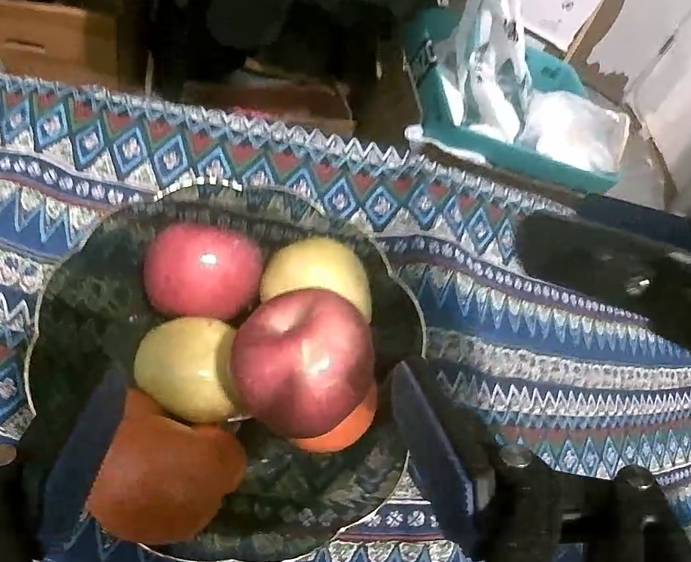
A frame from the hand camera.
1. Camera-wise, point x=107, y=171 or point x=639, y=113, which is closer?
Point x=107, y=171
2. What's the as-the-crow-flies distance from the big red apple at x=302, y=355 to point x=445, y=368?
Around 16.2 cm
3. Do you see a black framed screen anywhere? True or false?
False
4. Identify the one closer to the camera: point x=239, y=511 or point x=290, y=91.
Point x=239, y=511
